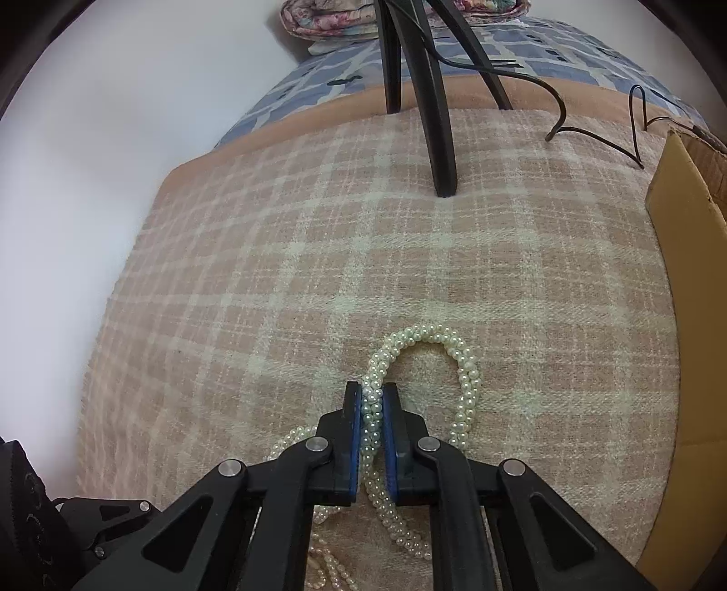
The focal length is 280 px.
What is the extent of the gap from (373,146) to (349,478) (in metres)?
0.219

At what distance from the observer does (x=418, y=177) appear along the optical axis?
0.536ft

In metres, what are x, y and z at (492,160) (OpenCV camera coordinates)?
(0.083, -0.101, 0.148)

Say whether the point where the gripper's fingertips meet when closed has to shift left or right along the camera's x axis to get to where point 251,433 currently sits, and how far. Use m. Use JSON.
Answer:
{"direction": "left", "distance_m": 0.062}

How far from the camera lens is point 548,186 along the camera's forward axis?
12.6cm

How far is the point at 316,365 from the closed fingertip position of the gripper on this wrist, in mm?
28

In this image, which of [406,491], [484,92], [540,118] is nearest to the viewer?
[406,491]

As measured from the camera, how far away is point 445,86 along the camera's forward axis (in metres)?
0.207

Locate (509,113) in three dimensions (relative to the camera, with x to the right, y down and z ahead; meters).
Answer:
(0.119, -0.167, 0.163)

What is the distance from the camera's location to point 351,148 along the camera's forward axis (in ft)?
0.663

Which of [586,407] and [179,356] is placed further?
[179,356]

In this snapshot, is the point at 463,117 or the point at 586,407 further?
the point at 463,117

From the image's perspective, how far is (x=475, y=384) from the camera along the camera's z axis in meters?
0.101

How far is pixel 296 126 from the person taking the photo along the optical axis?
266mm

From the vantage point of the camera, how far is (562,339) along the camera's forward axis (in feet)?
0.317

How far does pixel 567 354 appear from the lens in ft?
0.306

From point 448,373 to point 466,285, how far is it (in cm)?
4.2

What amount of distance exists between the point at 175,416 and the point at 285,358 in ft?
0.347

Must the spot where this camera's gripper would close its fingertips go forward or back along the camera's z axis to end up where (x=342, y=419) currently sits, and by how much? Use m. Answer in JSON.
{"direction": "back", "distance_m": 0.037}

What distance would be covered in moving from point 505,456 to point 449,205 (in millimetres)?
130

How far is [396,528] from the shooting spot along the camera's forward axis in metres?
0.088

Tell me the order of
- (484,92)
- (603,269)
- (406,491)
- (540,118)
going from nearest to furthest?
(406,491) → (603,269) → (540,118) → (484,92)

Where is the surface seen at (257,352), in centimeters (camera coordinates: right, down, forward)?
(-6.1, 2.0, 15.0)

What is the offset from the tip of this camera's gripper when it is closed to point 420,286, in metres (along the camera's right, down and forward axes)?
(0.025, -0.051, 0.002)

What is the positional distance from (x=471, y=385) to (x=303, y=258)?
0.395ft

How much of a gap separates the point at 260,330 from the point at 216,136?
58.2 centimetres

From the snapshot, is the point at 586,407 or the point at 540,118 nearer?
the point at 586,407
